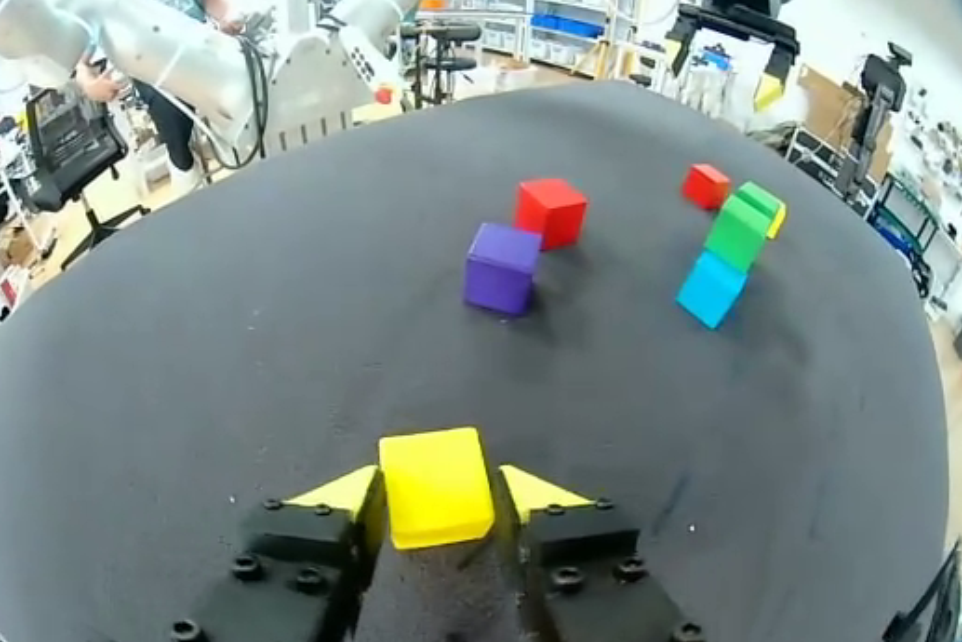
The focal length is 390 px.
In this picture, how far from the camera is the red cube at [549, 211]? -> About 20.2 centimeters
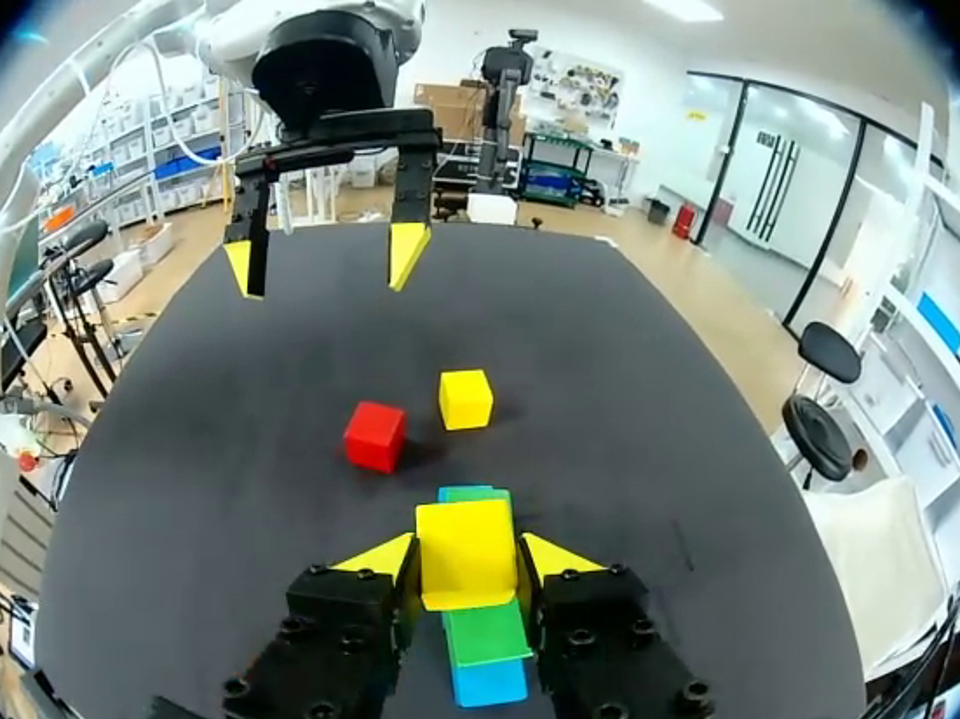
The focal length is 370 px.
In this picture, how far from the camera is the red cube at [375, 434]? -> About 21.3 centimeters
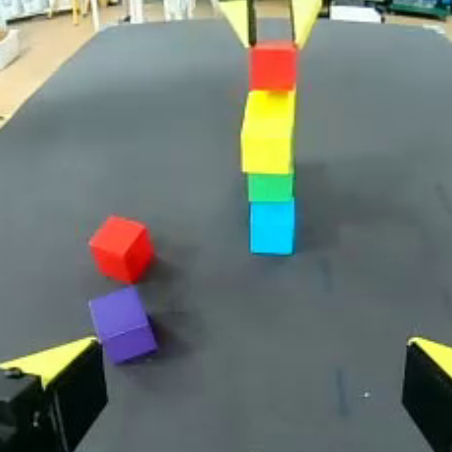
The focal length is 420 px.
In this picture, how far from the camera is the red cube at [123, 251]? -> About 25.4 centimeters
